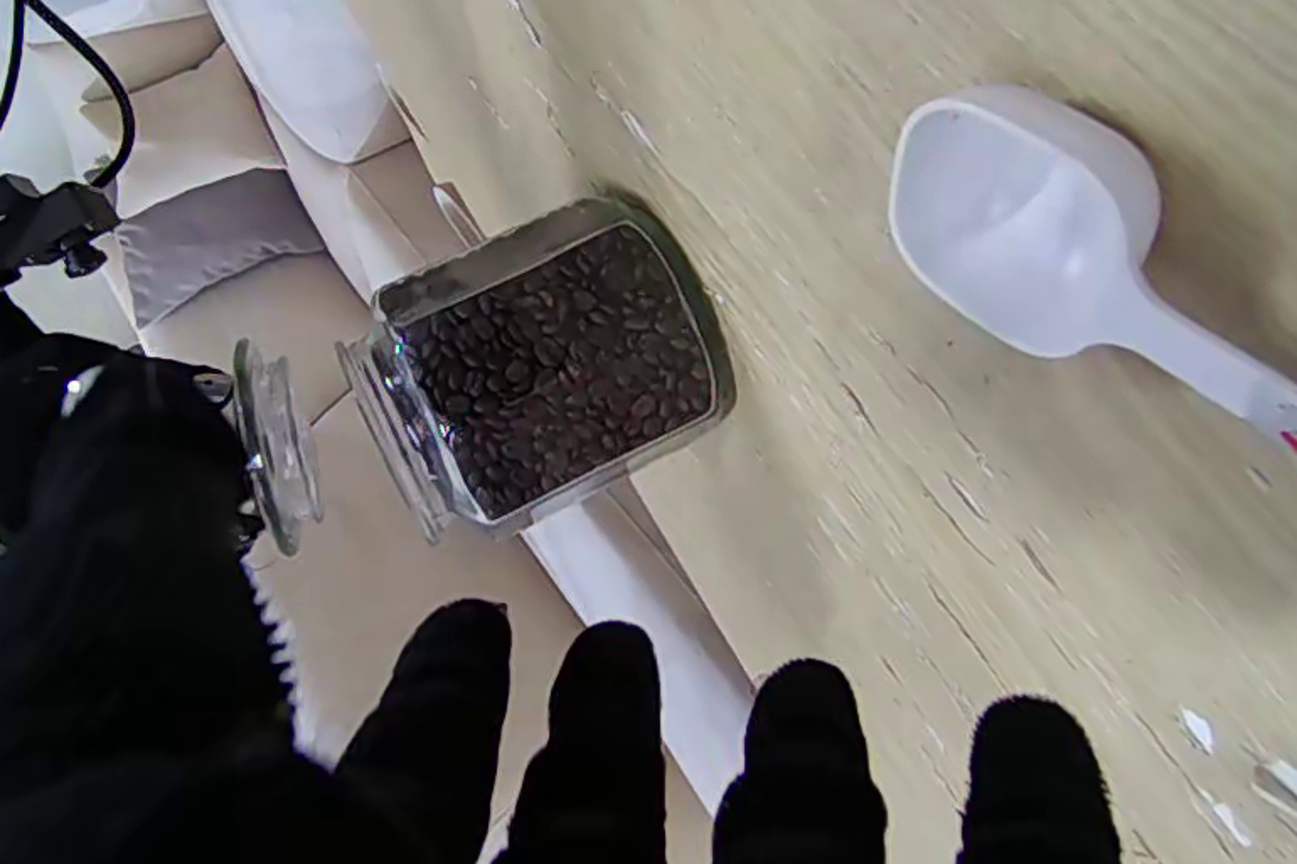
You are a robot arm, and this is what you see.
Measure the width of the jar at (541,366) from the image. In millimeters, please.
About 139mm
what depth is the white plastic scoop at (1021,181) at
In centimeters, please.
About 15cm
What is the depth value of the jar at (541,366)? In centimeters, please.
About 35cm
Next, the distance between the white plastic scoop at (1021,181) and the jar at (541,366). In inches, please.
About 9in
